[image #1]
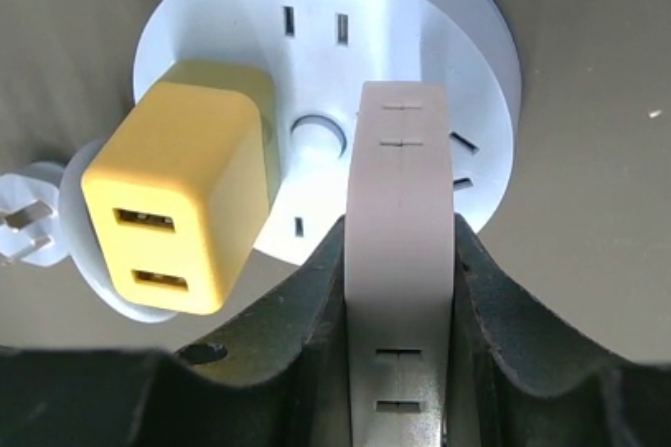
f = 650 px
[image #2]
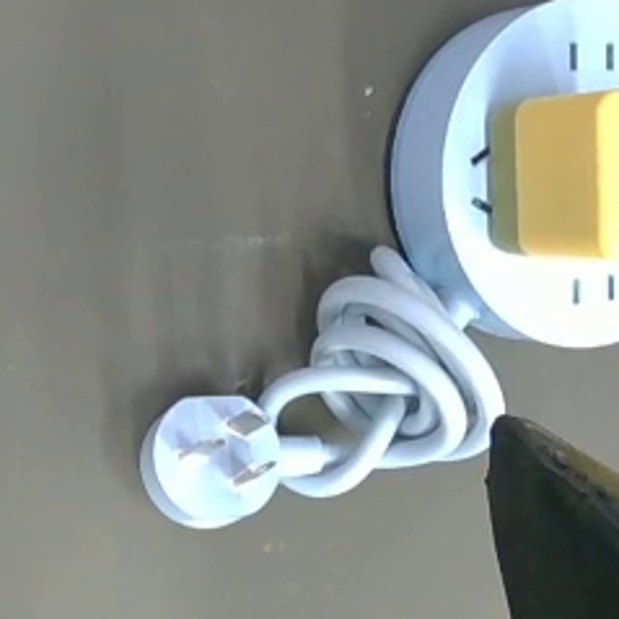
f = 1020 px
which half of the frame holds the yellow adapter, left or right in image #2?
Right.
